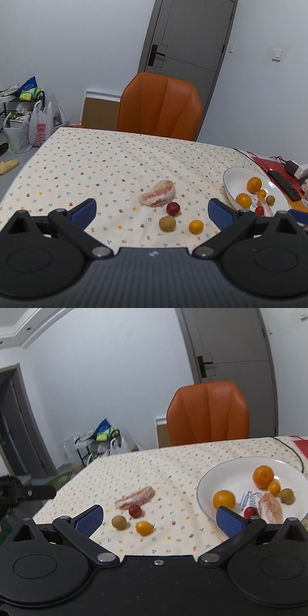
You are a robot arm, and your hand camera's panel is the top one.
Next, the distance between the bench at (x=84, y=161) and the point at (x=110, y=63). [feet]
5.2 ft
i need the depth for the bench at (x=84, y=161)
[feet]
1.3 ft
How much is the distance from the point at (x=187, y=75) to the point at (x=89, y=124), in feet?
3.9 ft
